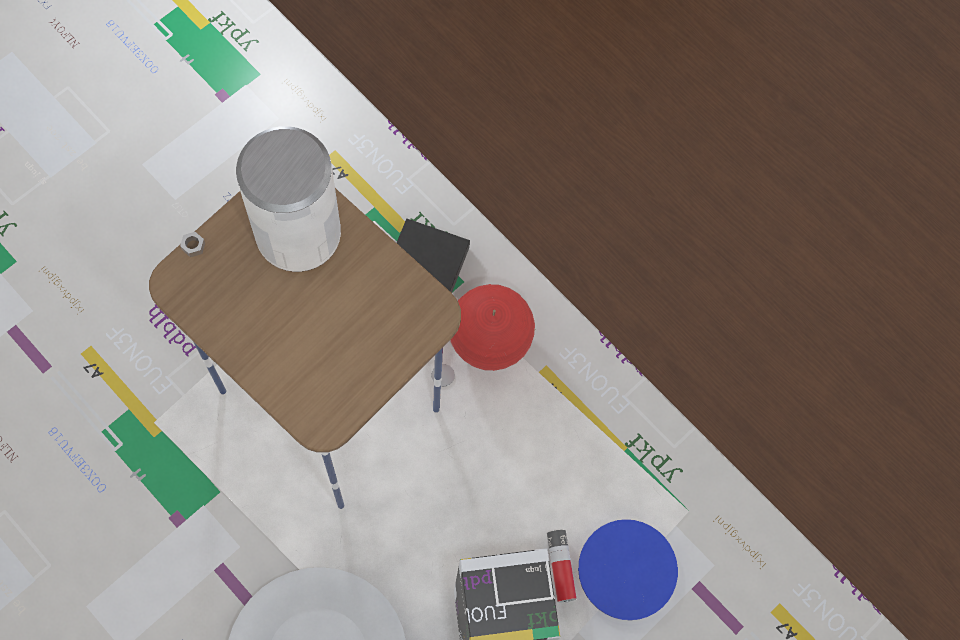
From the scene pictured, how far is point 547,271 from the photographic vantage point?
2151 mm

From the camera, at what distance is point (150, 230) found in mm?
1343

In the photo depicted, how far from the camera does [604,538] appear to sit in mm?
1257

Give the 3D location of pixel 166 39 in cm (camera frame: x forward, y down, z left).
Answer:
(141.4, -29.9, 33.5)

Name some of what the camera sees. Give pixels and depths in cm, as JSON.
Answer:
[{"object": "coaster", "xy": [628, 569], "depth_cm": 124.8}, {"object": "can", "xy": [290, 197], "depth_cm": 90.9}]

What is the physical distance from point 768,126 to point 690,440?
1.094 metres

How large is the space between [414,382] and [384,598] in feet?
0.701

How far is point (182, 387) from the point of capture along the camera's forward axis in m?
1.292

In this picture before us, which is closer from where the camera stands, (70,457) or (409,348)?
(409,348)

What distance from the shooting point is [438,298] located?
3.345ft

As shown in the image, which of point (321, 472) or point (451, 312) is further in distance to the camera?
point (321, 472)

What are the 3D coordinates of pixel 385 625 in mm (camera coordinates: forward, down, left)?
(1213, 280, 87)

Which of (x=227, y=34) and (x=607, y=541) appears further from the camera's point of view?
(x=227, y=34)

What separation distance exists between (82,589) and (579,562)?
18.21 inches

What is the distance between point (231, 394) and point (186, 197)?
217 millimetres

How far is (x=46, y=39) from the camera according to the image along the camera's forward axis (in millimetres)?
1408

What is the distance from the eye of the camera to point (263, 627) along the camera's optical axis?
1212mm

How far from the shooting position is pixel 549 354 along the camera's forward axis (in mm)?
1319
